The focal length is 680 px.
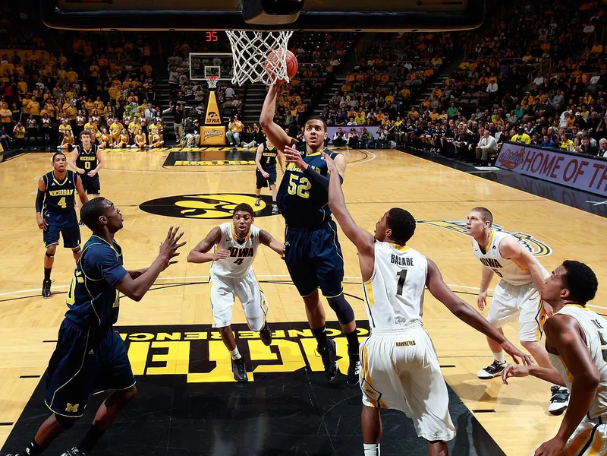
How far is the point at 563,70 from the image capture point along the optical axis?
2534 cm

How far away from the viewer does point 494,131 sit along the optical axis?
21688mm

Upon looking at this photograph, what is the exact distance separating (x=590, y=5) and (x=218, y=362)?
89.4ft

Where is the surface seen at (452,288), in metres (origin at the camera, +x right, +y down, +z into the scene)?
(1.81, 0.73, 8.23)

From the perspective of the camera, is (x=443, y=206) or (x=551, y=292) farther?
(x=443, y=206)

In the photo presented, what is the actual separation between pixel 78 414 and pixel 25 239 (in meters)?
7.20

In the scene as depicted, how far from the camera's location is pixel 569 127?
65.7 ft

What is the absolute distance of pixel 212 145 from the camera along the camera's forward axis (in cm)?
2677

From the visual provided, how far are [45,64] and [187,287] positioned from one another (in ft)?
82.8

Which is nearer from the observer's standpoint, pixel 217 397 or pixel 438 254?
pixel 217 397

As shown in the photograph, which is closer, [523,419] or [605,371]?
[605,371]

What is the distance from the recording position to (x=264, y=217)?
12.6m

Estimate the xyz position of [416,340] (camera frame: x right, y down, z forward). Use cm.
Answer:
(65, 64, 389)

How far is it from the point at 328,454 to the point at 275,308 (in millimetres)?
3049

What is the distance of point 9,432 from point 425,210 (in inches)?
384

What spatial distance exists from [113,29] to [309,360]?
327cm

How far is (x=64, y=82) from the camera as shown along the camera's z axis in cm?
2936

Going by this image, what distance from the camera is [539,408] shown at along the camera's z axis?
17.5 feet

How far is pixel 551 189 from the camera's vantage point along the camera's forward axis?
15.9 m

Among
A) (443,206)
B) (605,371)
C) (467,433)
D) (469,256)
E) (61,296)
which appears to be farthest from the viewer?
(443,206)

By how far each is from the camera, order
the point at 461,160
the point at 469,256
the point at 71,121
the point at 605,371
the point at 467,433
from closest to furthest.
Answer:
the point at 605,371 < the point at 467,433 < the point at 469,256 < the point at 461,160 < the point at 71,121

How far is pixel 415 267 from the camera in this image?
401cm

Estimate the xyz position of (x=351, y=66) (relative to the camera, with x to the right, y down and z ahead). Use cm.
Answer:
(241, -806, 3381)
